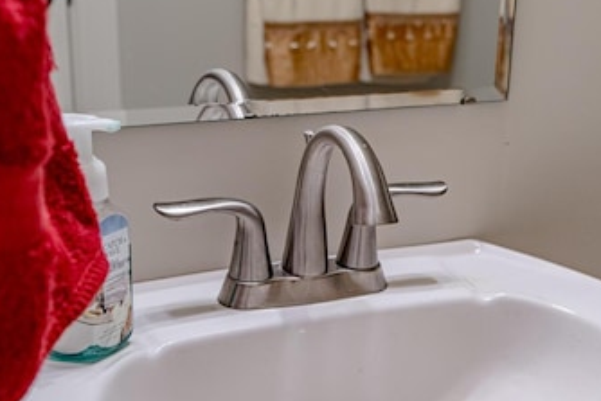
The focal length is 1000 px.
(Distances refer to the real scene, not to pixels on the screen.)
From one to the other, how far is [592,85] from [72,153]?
67 centimetres

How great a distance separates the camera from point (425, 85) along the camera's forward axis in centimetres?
99

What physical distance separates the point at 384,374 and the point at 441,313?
77 millimetres

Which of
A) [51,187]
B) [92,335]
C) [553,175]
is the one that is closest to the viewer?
[51,187]

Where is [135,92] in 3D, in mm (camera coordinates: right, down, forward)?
(-141, -93, 886)

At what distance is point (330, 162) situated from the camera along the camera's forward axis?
0.95m

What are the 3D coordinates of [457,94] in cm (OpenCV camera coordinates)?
(16, -11, 100)

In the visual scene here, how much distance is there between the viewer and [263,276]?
0.87 metres

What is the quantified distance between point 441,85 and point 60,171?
1.68 feet

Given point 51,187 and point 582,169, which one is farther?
point 582,169

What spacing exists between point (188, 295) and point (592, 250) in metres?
0.48

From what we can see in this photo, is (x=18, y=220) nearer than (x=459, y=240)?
Yes

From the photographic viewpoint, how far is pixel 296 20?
936 mm

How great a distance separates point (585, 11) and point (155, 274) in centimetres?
52

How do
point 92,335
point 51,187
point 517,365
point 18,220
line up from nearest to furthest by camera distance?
1. point 18,220
2. point 51,187
3. point 92,335
4. point 517,365

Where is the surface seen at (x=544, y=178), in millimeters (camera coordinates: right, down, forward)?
(263, -24, 1066)

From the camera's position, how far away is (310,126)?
37.4 inches

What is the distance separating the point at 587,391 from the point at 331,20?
1.36ft

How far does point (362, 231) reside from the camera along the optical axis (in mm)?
876

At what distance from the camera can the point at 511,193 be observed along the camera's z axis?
1054 mm

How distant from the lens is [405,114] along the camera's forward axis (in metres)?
0.99

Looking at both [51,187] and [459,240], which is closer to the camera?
[51,187]

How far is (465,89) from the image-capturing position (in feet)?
3.29
